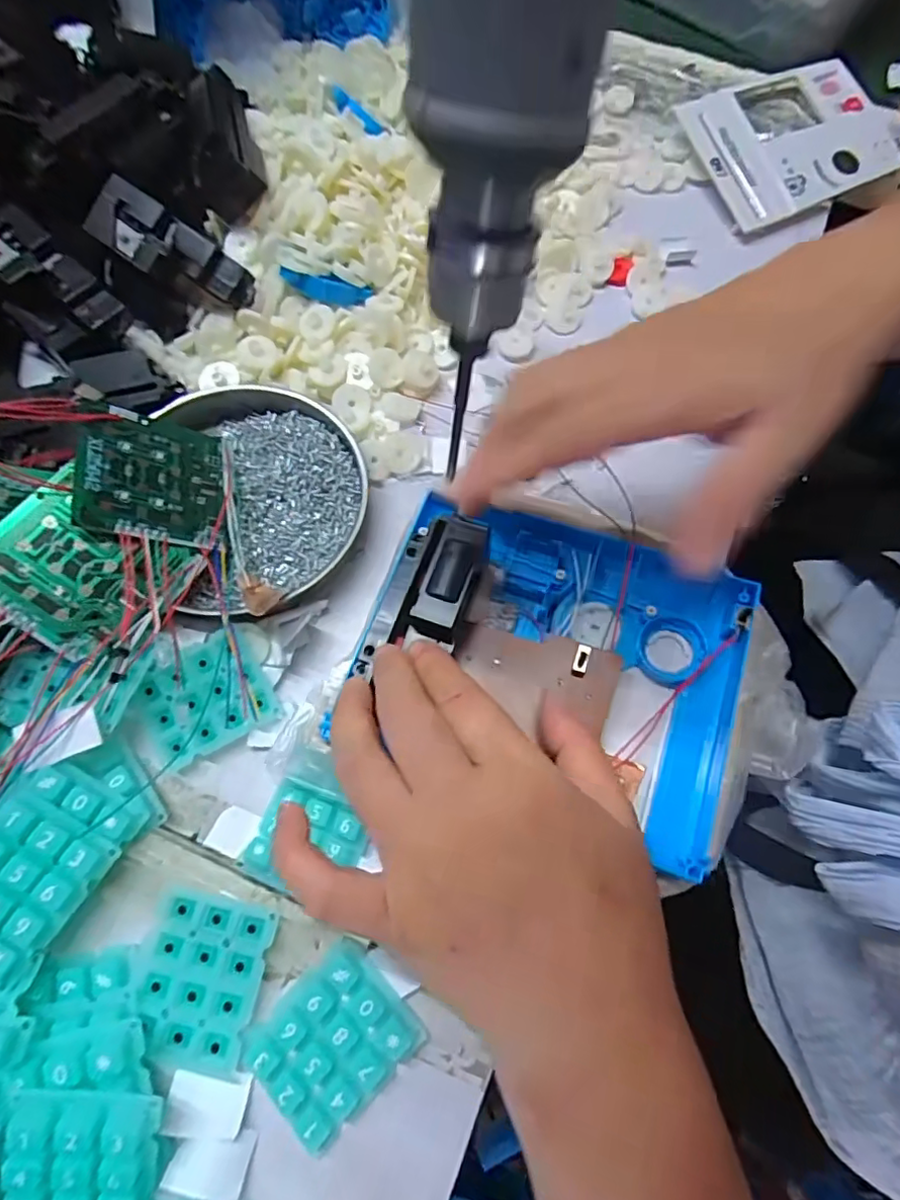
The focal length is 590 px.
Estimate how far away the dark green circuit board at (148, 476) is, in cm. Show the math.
Endpoints: (72, 485), (225, 485)
Physical span ≈ 7.6 cm
Span in the image = 225 − 72 = 153 px
Depth = focal length × physical span / span in the image = 590 × 7.6 / 153 = 29.3 cm
